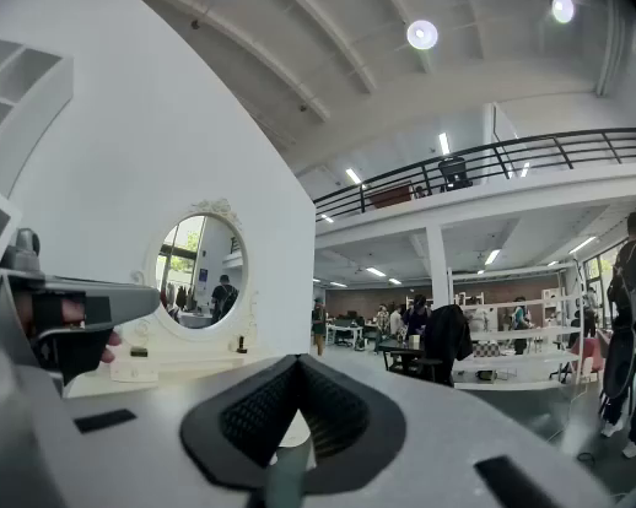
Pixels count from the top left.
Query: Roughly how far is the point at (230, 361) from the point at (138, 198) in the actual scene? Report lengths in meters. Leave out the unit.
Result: 0.845
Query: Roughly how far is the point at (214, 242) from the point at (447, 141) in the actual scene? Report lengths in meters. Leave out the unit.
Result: 5.516
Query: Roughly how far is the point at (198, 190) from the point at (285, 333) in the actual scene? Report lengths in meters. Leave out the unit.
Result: 1.021
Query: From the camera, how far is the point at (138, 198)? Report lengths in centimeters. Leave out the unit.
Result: 56.9
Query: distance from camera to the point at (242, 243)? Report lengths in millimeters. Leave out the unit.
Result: 992
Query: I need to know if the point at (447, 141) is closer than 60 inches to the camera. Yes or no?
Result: no
